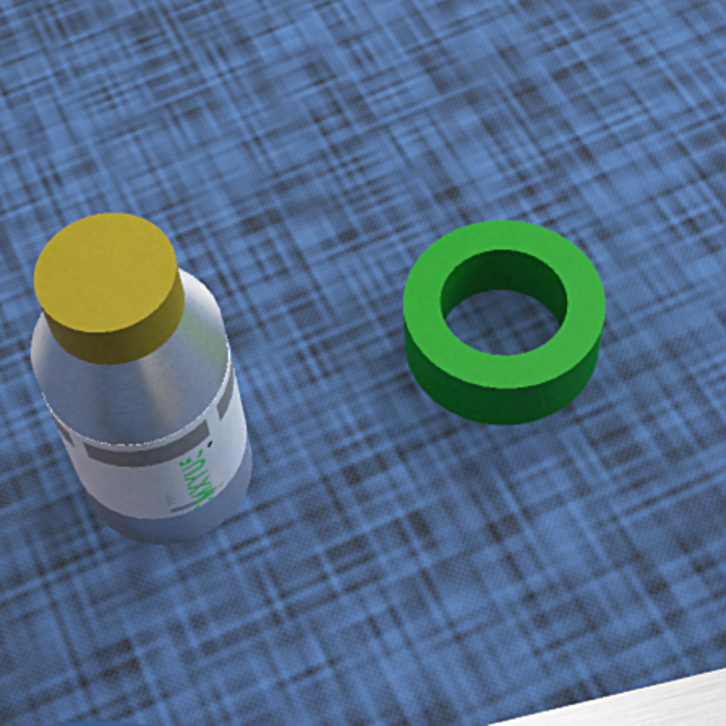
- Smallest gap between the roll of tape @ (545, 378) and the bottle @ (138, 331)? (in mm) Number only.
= 46
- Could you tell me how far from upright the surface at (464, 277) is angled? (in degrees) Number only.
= 0
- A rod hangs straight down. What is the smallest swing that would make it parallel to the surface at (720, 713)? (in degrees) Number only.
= 90
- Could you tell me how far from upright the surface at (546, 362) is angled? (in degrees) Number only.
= 90
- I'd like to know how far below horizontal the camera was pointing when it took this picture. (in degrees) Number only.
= 59
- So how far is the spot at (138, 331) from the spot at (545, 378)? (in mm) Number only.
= 113
